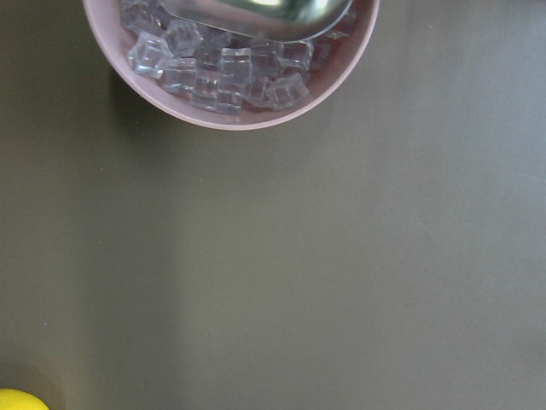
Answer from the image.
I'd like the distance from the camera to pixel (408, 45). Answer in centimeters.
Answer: 38.1 cm, roughly.
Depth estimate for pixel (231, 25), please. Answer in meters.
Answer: Looks like 0.285 m.
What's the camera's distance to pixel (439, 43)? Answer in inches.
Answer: It's about 15.1 in away.
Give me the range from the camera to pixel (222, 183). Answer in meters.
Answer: I'd say 0.380 m.
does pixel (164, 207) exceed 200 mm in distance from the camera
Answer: Yes
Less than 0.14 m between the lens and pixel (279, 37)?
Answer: No
